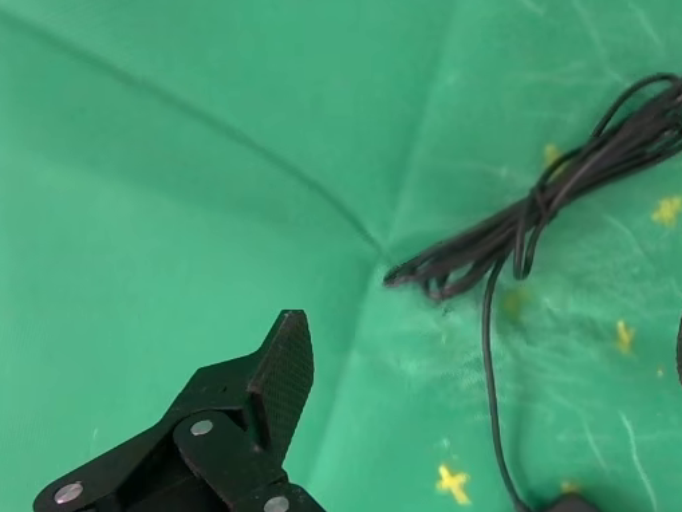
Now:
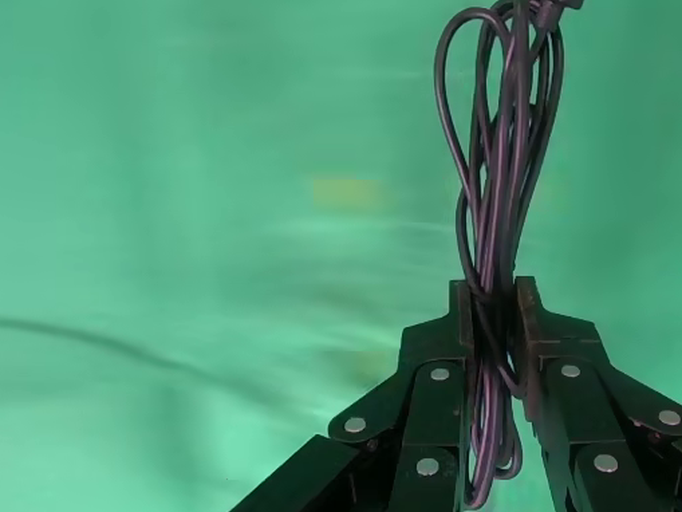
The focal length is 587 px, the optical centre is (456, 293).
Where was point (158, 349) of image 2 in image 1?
[383, 240]
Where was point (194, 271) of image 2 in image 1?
[439, 190]
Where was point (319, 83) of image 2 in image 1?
[598, 84]
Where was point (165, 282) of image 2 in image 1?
[413, 188]
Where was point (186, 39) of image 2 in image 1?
[519, 4]
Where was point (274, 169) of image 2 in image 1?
[534, 136]
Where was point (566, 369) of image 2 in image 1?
on the gripper
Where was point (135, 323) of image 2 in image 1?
[376, 212]
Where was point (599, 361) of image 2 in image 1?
on the gripper
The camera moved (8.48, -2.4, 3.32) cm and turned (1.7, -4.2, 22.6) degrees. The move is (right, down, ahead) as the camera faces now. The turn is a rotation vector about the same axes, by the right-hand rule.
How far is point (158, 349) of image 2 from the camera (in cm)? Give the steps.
Same point in image 1: (383, 240)
Lens distortion: small
Corrected for the turn = (383, 240) rotated by (-1.7, 4.2, -22.6) degrees = (414, 281)
Disparity in x = 414 - 158 = 256 px
Pixels from centre = 414 - 456 = -42 px
Depth = (focal length * move right - pixels from centre * move ahead) / disparity = (587 * 8.48 - (-42) * 3.32) / 256 = (4977.76 - (-139.44)) / 256 = 5117.2 / 256 = 20.0 cm
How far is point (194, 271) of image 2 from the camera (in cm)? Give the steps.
Same point in image 1: (439, 190)
Lens distortion: small
Corrected for the turn = (439, 190) rotated by (-1.7, 4.2, -22.6) degrees = (446, 214)
Disparity in x = 446 - 194 = 252 px
Pixels from centre = 446 - 456 = -10 px
Depth = (focal length * move right - pixels from centre * move ahead) / disparity = (587 * 8.48 - (-10) * 3.32) / 252 = (4977.76 - (-33.2)) / 252 = 5010.96 / 252 = 19.9 cm
